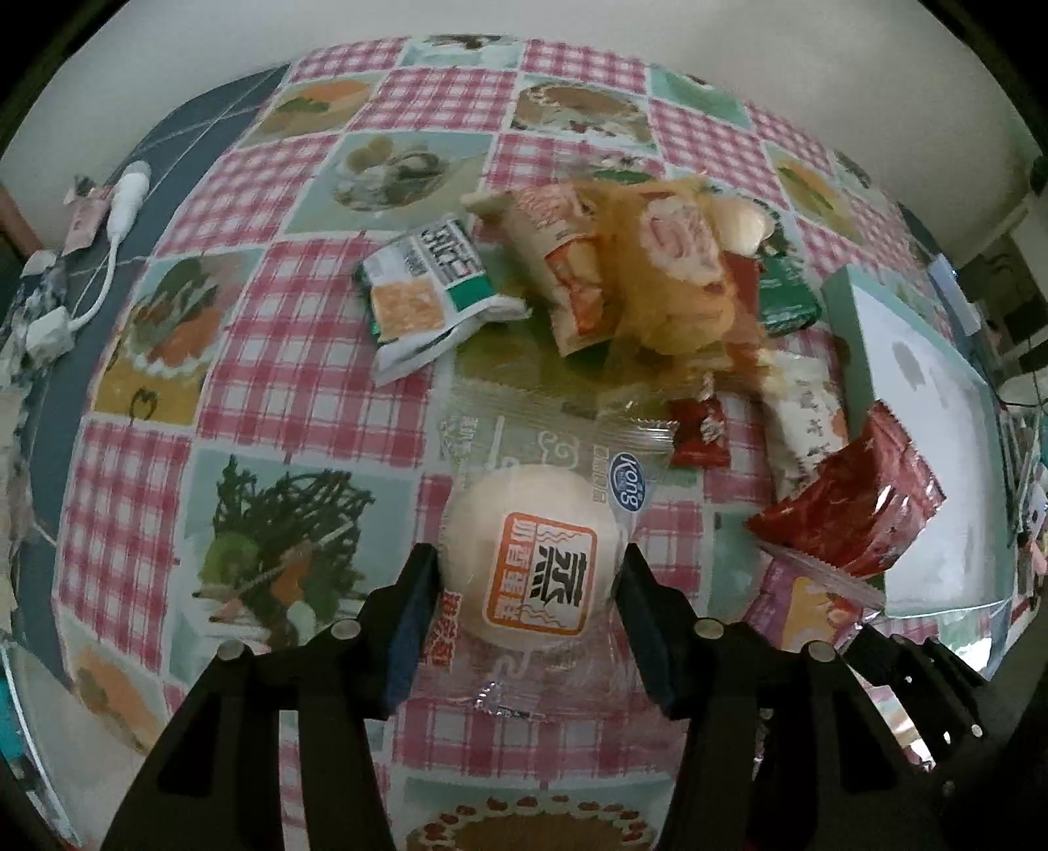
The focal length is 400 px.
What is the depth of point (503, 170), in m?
0.212
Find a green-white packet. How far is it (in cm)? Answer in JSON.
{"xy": [427, 285], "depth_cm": 15.1}
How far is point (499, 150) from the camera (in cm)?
21.8
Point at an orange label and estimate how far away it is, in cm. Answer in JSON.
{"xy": [540, 589], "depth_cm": 9.5}
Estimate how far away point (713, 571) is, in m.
0.160
